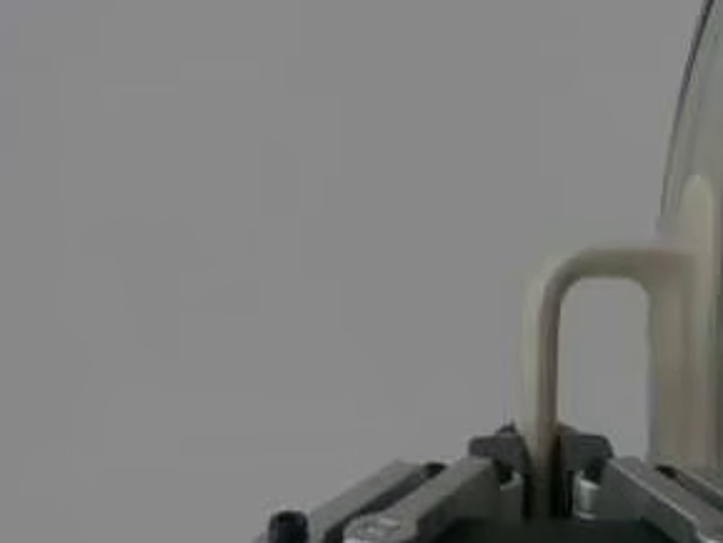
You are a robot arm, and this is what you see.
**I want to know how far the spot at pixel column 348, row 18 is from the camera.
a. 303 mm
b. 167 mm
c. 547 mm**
c

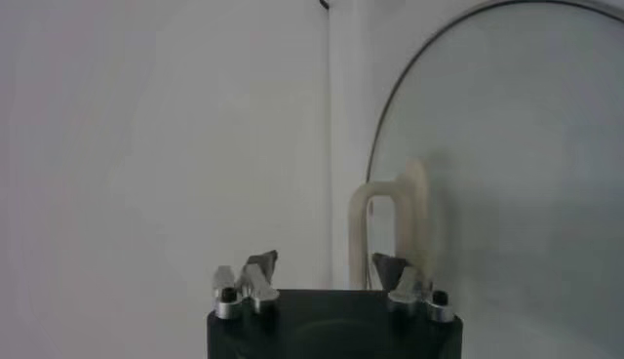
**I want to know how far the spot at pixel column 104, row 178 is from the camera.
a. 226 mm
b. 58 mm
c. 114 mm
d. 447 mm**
d

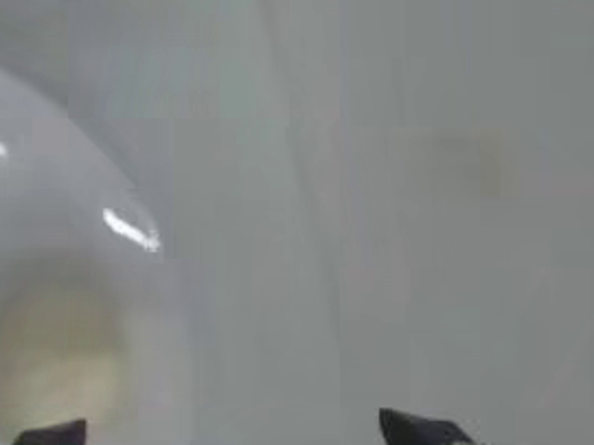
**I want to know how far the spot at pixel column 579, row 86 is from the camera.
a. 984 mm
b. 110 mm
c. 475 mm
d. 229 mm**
c

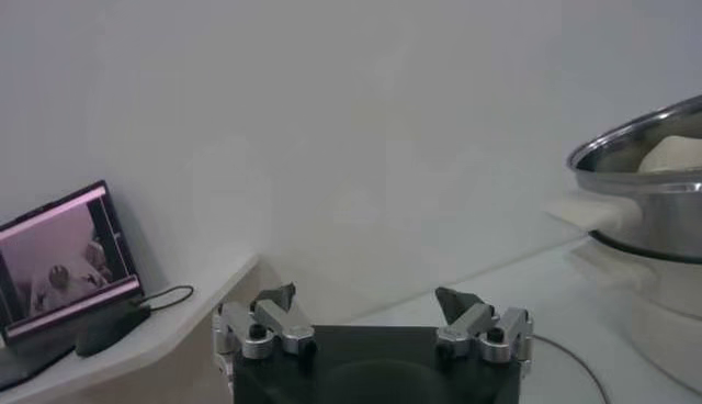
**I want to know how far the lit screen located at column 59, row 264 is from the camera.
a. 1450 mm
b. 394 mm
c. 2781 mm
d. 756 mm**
d

